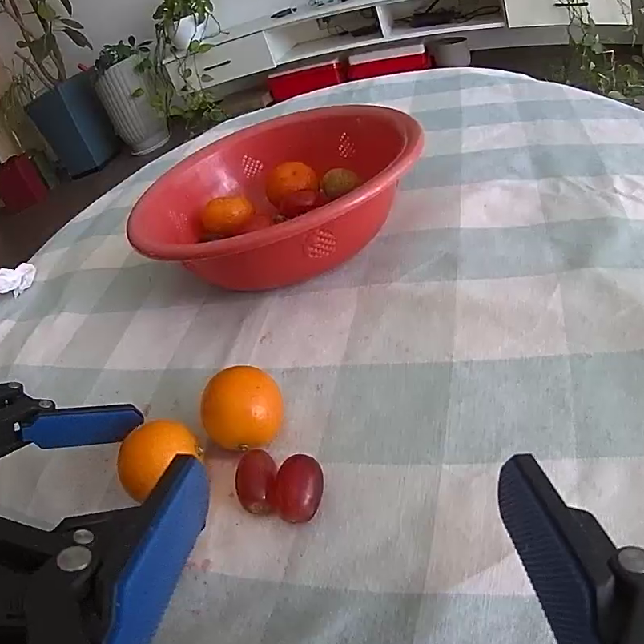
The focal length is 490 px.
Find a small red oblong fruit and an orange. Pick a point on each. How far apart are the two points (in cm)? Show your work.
Small red oblong fruit: at (297, 491), depth ≈ 17.8 cm
Orange: at (239, 400), depth ≈ 19.9 cm
Difference across the image ≈ 4.1 cm
Depth difference = 19.9 − 17.8 = 2.1 cm
Distance = √(difference across the image² + depth difference²) = √(4.1² + 2.1²) = 4.6 cm
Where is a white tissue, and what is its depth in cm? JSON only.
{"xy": [17, 278], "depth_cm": 39.5}
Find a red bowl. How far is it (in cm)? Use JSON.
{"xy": [372, 140], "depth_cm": 33.0}
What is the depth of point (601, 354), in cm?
19.9
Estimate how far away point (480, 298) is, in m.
0.244
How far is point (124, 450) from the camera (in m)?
0.191
